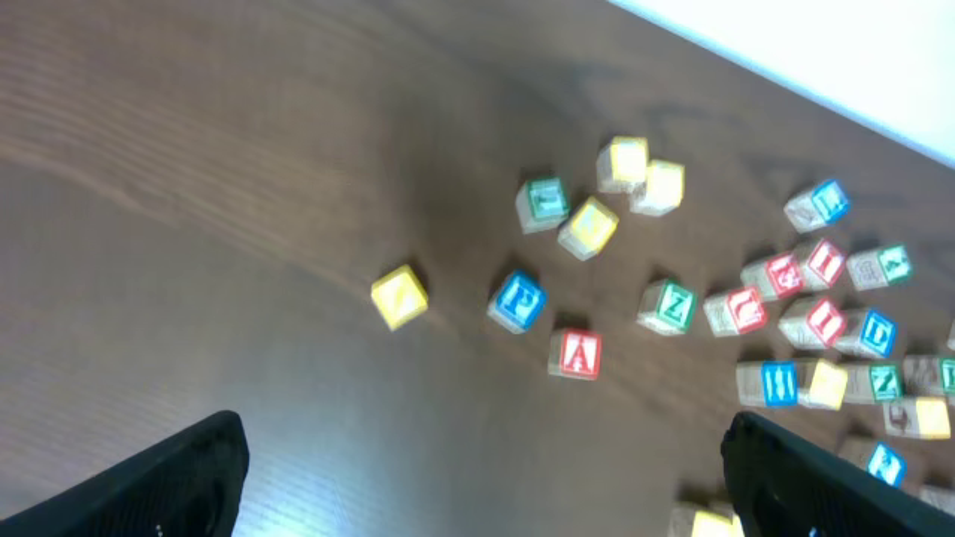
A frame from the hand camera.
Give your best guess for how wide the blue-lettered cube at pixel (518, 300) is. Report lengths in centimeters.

3.4

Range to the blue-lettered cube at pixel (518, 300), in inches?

13.9

